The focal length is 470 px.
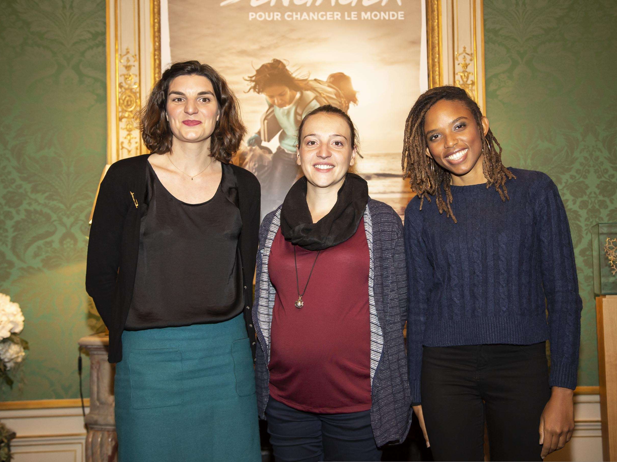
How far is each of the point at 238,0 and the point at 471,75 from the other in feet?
4.89

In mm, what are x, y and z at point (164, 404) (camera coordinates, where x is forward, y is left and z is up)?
(1619, 488, -589)

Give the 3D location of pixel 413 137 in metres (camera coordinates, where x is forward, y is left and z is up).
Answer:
(1.82, -0.40, 0.36)

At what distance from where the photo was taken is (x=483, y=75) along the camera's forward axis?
2862mm

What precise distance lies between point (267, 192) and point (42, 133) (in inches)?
55.5

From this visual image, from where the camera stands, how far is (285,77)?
9.50 ft

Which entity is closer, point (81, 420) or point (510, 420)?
point (510, 420)

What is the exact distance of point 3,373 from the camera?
8.45 feet

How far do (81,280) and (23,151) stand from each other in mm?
859

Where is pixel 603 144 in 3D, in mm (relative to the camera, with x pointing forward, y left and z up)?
(2880, -1812, 530)

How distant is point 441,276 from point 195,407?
96 centimetres

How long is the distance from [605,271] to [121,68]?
2881 millimetres

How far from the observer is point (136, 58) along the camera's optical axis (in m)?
2.88

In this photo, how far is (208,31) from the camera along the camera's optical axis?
2895 mm

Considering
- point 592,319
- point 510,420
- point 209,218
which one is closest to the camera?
point 510,420

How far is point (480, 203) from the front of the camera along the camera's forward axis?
163cm

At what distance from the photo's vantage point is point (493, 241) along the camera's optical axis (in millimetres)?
1556

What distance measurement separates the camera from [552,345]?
1515 mm

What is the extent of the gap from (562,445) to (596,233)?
120 cm

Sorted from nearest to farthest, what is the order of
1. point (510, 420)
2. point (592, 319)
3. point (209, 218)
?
1. point (510, 420)
2. point (209, 218)
3. point (592, 319)

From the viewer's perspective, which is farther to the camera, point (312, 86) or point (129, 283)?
point (312, 86)

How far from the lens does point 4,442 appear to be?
2557 millimetres
